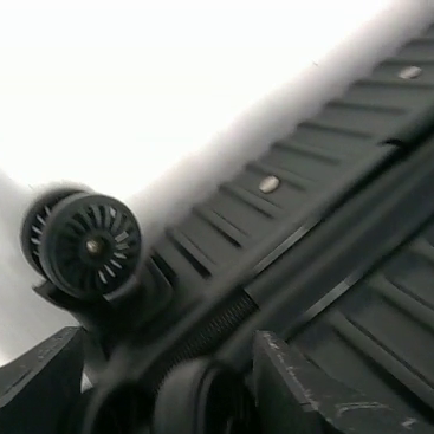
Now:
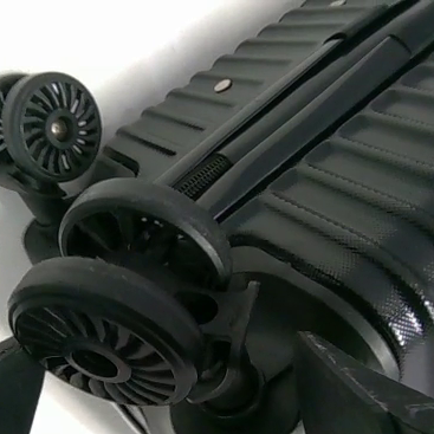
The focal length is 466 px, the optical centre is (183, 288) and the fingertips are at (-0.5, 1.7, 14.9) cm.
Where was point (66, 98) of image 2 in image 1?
[101, 219]
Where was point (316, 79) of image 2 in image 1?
[366, 193]
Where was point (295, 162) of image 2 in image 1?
[331, 311]
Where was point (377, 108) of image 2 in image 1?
out of view
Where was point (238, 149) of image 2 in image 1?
[265, 287]
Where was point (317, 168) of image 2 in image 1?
[353, 323]
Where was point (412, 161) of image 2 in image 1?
out of view
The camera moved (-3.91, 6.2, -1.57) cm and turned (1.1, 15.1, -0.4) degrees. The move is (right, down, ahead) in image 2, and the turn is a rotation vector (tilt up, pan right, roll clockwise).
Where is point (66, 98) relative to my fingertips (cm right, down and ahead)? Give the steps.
In image 1: (101, 219)
Lens distortion: small
Without the rotation = (101, 219) rotated by (-1.1, -15.1, 0.4) degrees = (-34, 221)
Parallax in y = 221 - 98 = 123 px
Pixels from centre = 221 - 288 = -67 px
Depth = (focal length * move down - pixels from centre * move ahead) / parallax = (466 * 6.2 - (-67) * (-1.57)) / 123 = (2889.2 - 105.19) / 123 = 2784.01 / 123 = 22.6 cm
Right of the camera = (x - centre x) * depth / focal length = (66 - 183) * 22.6 / 466 = -5.7 cm
Down from the camera = (y - centre y) * depth / focal length = (98 - 288) * 22.6 / 466 = -9.2 cm
From the fingertips = (right, down, depth) - fingertips = (-5.7, -9.2, 22.6) - (-0.5, 1.7, 14.9) = (-5.2, -10.9, 7.7) cm
Between the fingers? no
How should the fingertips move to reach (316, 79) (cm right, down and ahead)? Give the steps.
In image 1: (366, 193)
Lens distortion: small
Without the rotation = (366, 193) rotated by (-1.1, -15.1, 0.4) degrees = (235, 209)
Parallax in y = 209 - 79 = 130 px
Pixels from centre = 209 - 288 = -79 px
Depth = (focal length * move down - pixels from centre * move ahead) / parallax = (466 * 6.2 - (-79) * (-1.57)) / 130 = (2889.2 - 124.03) / 130 = 2765.17 / 130 = 21.3 cm
Right of the camera = (x - centre x) * depth / focal length = (316 - 183) * 21.3 / 466 = 6.1 cm
Down from the camera = (y - centre y) * depth / focal length = (79 - 288) * 21.3 / 466 = -9.6 cm
From the fingertips = (right, down, depth) - fingertips = (6.1, -9.6, 21.3) - (-0.5, 1.7, 14.9) = (6.6, -11.3, 6.4) cm
Between the fingers? no
